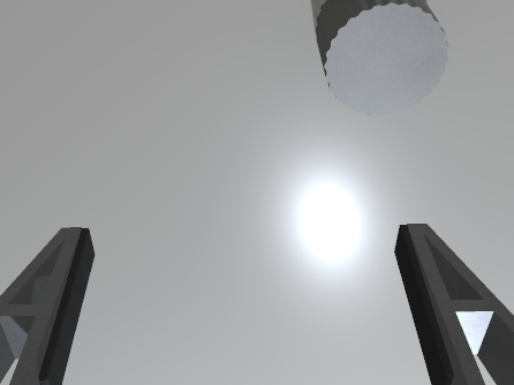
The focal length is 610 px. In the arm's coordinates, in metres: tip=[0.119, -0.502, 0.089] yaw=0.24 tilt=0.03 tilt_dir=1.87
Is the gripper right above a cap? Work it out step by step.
Cap: pixel (380, 44)
Where the gripper would land: (242, 41)
Error right in the image ≈ 0.041 m
Error up in the image ≈ 0.012 m
Image right, in the arm's axes = (cos(yaw), sin(yaw)) = (cos(0.24), sin(0.24)) = (0.971, 0.238)
Image up, in the arm's axes = (-sin(yaw), cos(yaw)) = (-0.238, 0.971)
Move = error right × image right + error up × image up = 0.041 × (0.971, 0.238) + 0.012 × (-0.238, 0.971) = (0.037, 0.021) m
New position = tip + move = (0.119, -0.502) + (0.037, 0.021) = (0.156, -0.481) m
Distance to move = √(0.037² + 0.021²) = 0.043 m
Lined up (within 0.02 m)? 0.043 ≥ 0.02, so no
